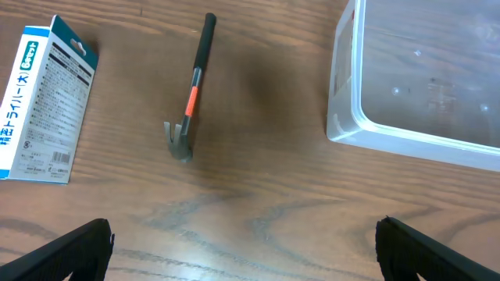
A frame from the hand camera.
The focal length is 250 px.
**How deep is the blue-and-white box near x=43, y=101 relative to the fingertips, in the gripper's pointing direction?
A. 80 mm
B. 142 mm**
B. 142 mm

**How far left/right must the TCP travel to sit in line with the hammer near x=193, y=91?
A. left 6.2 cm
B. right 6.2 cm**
A. left 6.2 cm

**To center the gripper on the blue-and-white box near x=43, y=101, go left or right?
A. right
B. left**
B. left

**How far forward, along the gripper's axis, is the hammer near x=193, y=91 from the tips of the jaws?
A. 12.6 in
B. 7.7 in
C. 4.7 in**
B. 7.7 in

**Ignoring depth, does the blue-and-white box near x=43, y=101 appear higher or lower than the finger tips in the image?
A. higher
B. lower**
A. higher

